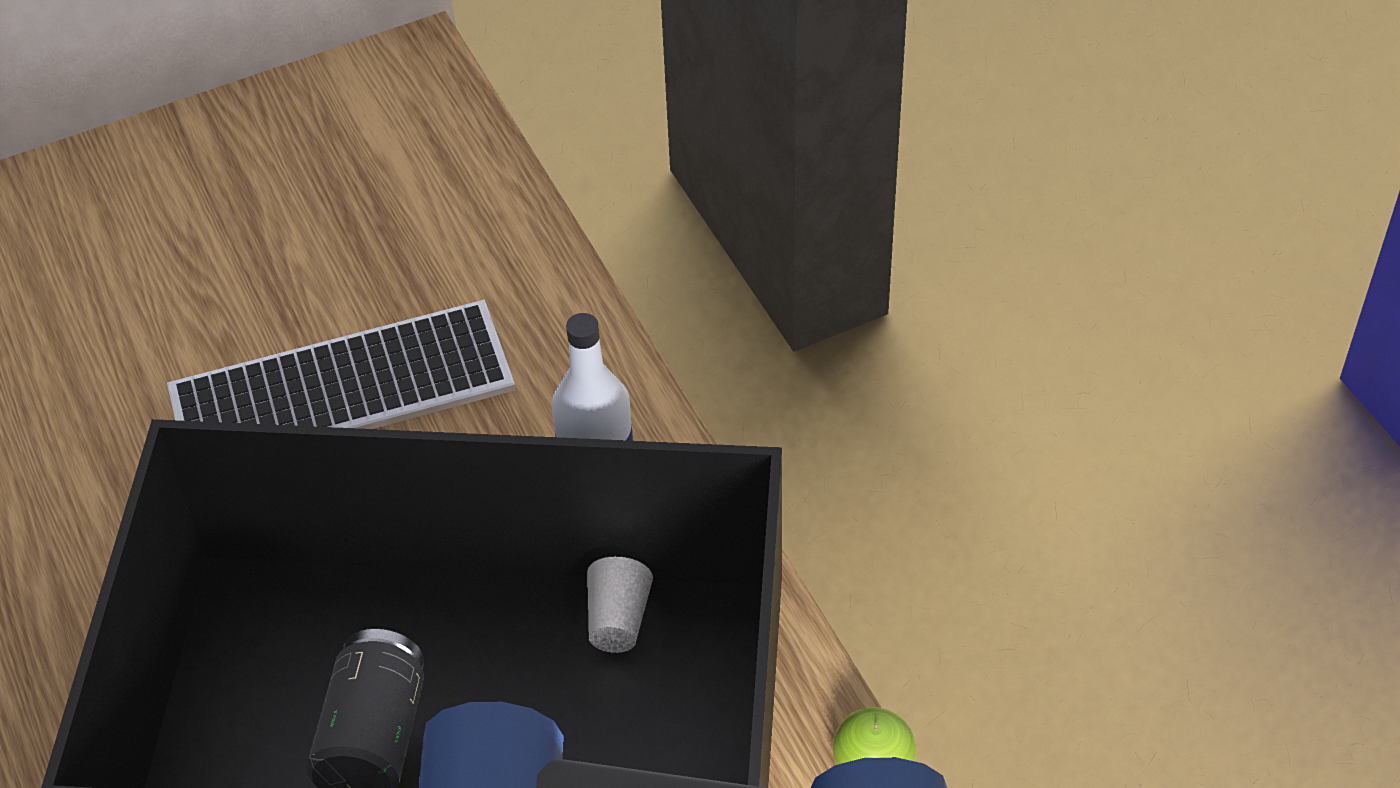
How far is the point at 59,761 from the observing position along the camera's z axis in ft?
5.986

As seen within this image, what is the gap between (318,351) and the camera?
7.771 ft

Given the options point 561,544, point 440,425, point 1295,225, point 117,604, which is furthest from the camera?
point 1295,225

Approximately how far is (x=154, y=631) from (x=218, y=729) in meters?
0.116

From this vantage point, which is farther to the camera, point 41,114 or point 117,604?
point 41,114

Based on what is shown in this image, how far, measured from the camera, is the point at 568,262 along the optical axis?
8.084 ft

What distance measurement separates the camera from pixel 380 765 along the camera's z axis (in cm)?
190.2

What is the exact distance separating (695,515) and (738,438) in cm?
118.1

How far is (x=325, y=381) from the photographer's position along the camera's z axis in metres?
2.342

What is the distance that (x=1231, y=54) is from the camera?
3.771 metres

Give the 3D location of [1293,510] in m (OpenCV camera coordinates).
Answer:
(0.868, 0.170, 3.159)

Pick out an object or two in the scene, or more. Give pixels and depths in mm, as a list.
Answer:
- cup [616,602]: 2098 mm
- keyboard [358,376]: 2349 mm

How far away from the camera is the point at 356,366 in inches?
92.66

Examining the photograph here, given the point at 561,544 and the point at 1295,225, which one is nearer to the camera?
the point at 561,544

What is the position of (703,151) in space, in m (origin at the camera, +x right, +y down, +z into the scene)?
(0.006, -0.384, 3.419)

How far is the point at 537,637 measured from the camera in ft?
7.038

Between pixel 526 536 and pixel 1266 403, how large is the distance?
1.545 meters

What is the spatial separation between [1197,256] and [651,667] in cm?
167.4
